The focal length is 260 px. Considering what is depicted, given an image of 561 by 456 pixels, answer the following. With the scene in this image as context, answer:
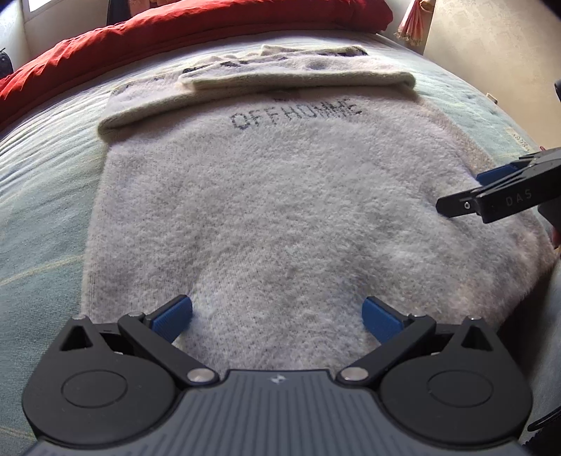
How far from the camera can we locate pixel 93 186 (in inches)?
8.61

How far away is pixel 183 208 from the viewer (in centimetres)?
18.4

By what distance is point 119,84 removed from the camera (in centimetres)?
42.0

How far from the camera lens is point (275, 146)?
229 millimetres

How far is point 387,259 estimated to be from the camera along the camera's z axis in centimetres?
16.6

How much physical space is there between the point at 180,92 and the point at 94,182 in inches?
5.76

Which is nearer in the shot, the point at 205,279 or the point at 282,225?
the point at 205,279

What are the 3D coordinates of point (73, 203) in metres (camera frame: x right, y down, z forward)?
(-0.208, -0.034, 0.205)

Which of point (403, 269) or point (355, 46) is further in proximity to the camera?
point (355, 46)

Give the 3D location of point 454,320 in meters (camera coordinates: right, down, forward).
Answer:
(0.119, 0.056, 0.141)

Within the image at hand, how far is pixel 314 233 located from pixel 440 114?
0.940 feet

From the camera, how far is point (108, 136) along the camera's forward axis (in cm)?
24.2

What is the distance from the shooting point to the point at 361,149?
23.4cm

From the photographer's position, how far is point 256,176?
20.4 centimetres

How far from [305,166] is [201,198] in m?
0.090

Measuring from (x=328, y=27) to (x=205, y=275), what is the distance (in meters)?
0.939

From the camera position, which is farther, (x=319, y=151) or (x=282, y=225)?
(x=319, y=151)

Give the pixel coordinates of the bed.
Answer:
(42, 182)
